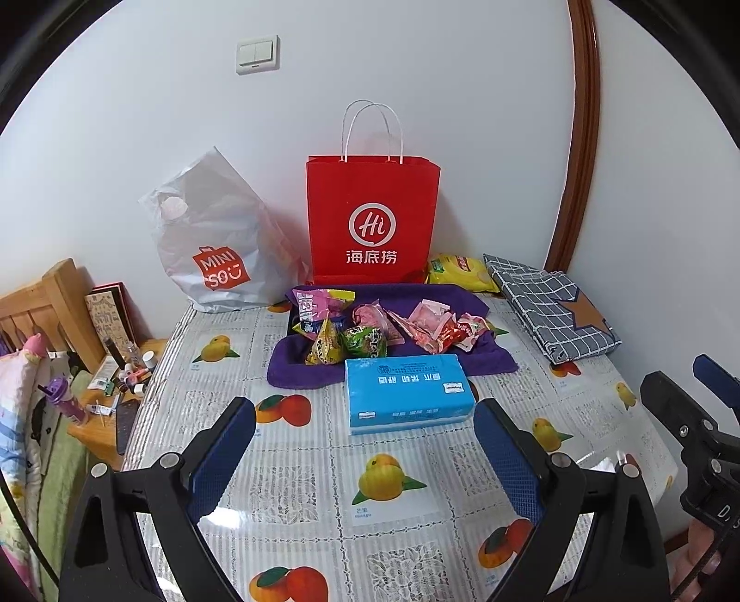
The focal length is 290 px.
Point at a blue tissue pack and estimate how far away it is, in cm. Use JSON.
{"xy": [391, 393], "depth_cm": 32.5}
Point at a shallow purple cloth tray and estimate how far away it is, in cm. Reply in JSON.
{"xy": [286, 371], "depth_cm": 38.1}
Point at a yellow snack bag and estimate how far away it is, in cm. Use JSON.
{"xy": [466, 272], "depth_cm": 60.2}
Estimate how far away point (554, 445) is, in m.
0.313
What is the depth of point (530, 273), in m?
0.659
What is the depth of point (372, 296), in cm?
55.4
